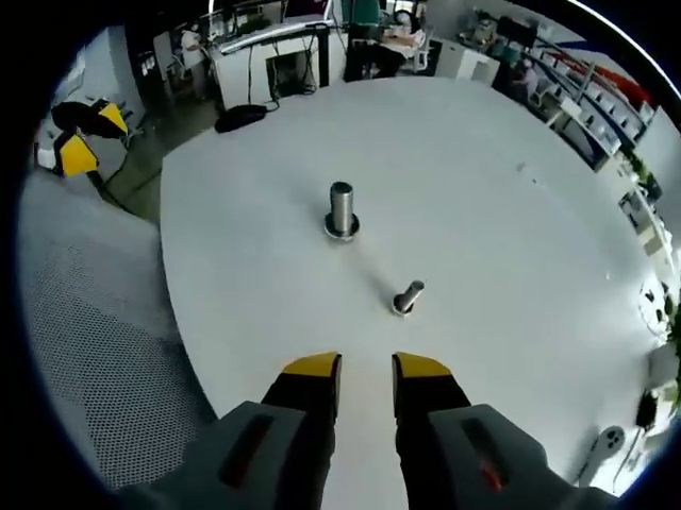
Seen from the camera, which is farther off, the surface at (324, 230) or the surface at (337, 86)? surface at (337, 86)
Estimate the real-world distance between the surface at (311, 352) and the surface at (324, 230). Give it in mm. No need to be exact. 123
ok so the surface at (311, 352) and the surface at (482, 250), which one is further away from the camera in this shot surface at (482, 250)
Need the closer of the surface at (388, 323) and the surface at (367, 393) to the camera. surface at (367, 393)
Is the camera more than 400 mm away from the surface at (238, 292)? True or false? false
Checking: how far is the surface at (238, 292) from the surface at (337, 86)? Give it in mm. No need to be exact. 517
